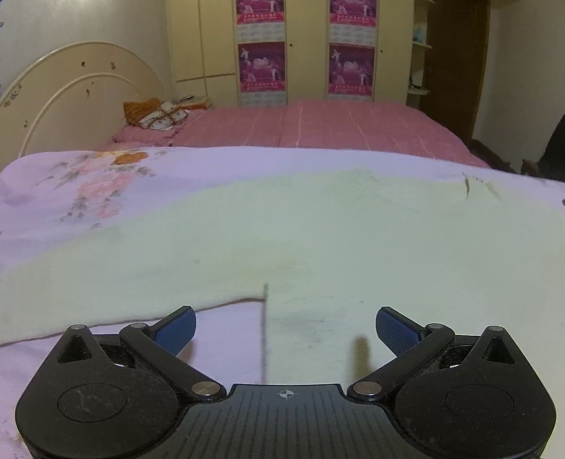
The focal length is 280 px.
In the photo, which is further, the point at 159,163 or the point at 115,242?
the point at 159,163

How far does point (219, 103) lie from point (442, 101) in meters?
2.516

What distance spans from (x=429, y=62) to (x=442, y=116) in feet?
2.253

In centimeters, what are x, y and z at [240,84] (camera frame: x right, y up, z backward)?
(-37.8, 131.3, -223.3)

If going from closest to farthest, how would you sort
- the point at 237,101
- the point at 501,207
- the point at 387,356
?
1. the point at 387,356
2. the point at 501,207
3. the point at 237,101

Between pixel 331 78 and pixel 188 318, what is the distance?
8.362ft

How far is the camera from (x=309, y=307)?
0.187m

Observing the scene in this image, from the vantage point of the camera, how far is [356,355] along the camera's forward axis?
0.517 feet

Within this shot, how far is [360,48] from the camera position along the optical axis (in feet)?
6.583

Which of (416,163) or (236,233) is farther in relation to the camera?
(416,163)

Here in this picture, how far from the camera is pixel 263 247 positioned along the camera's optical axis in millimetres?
234

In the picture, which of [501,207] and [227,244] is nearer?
[227,244]

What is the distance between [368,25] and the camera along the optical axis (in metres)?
1.859

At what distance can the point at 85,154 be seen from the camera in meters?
0.399

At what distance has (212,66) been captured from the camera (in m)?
2.120

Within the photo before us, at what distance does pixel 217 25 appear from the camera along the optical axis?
1.884 m

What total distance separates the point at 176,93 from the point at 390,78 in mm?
1991

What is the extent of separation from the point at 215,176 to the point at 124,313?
0.660 ft

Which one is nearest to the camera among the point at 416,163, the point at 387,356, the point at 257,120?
the point at 387,356

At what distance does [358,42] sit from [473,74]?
1.699 meters

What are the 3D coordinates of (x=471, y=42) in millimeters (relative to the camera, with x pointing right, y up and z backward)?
(2186, 2246, -2101)

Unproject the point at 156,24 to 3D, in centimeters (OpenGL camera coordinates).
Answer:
(-104.9, 172.9, -165.0)

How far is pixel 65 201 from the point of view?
0.293m
